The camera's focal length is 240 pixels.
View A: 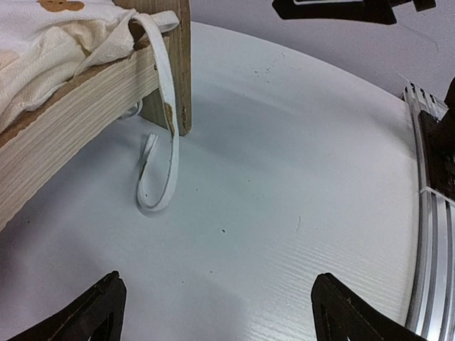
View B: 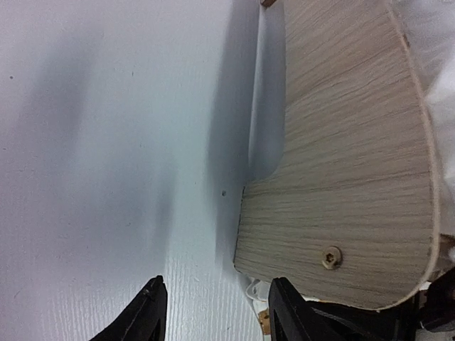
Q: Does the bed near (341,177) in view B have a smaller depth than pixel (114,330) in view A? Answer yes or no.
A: No.
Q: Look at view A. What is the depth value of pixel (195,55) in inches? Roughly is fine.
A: 16
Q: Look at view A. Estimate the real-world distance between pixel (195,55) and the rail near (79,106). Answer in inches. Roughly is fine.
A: 13
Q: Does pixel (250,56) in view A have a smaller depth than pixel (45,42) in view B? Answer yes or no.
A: No.
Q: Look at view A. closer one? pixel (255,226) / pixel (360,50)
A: pixel (255,226)
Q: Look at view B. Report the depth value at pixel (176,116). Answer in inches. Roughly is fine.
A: 8
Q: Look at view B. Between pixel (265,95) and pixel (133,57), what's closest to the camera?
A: pixel (133,57)
